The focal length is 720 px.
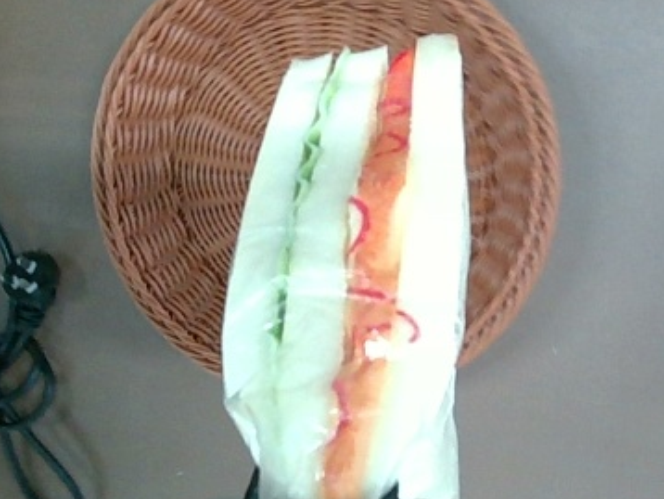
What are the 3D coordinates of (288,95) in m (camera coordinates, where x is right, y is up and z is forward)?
(-0.011, 0.041, 0.194)

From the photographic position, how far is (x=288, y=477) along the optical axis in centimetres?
13.0

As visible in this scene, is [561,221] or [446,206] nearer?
[446,206]

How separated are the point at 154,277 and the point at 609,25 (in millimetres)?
340

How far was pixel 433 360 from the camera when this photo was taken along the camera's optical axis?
5.49 inches

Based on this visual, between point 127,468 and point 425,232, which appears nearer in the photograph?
point 425,232

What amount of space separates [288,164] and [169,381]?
0.42 m

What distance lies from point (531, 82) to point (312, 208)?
288 millimetres

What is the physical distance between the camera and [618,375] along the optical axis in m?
0.49

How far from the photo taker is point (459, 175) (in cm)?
16.5

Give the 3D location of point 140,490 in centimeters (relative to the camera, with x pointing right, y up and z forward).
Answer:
(-15.0, -18.9, 58.2)

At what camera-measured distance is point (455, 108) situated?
0.585 ft

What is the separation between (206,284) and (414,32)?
222 millimetres

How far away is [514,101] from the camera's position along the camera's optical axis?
1.369ft

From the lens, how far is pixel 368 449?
13.0 cm

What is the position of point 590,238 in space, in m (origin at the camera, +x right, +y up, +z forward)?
(0.176, 0.008, 0.477)

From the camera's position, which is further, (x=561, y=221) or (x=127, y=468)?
(x=127, y=468)

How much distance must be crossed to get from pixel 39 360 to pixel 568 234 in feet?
1.32

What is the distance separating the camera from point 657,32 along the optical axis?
442 millimetres

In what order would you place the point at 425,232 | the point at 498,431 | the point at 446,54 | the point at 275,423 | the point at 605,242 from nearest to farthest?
1. the point at 275,423
2. the point at 425,232
3. the point at 446,54
4. the point at 605,242
5. the point at 498,431

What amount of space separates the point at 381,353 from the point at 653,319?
40.5 cm

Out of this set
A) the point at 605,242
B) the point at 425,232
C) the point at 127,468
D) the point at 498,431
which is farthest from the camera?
the point at 127,468

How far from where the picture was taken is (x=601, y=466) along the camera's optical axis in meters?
0.51
